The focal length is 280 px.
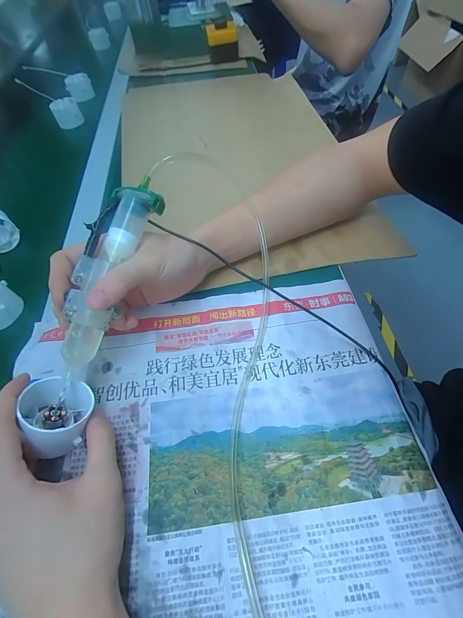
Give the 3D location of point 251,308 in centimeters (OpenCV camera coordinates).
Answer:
(2.2, -0.1, 30.6)

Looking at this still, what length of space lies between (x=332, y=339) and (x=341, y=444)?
94 mm

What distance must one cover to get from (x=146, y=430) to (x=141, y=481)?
0.04 metres

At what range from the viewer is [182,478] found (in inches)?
8.73

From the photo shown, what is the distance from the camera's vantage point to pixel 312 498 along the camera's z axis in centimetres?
21.1

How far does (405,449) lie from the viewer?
0.22m

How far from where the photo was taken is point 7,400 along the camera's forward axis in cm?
20.1

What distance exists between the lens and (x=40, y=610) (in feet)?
0.49

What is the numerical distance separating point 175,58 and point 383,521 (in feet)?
3.21

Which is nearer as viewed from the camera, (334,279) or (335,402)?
(335,402)

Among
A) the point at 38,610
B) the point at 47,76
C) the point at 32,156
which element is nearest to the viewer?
the point at 38,610

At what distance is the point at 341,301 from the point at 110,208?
243 millimetres

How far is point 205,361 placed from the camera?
0.28 m

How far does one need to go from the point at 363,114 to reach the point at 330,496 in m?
0.97

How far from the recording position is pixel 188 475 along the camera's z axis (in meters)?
0.22

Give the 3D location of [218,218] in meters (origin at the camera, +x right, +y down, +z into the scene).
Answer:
(-0.014, -0.096, 0.303)

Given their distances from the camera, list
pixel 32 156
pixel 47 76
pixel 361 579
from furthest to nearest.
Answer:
1. pixel 32 156
2. pixel 47 76
3. pixel 361 579

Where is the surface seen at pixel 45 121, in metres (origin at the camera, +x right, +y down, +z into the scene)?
(-0.799, -0.803, 1.221)

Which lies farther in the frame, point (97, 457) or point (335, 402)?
point (335, 402)

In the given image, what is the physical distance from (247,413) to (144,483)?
0.314 feet

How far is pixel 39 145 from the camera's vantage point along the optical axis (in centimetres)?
128.4

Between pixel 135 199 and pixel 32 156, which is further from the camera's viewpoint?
pixel 32 156

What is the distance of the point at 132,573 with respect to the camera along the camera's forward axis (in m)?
0.19
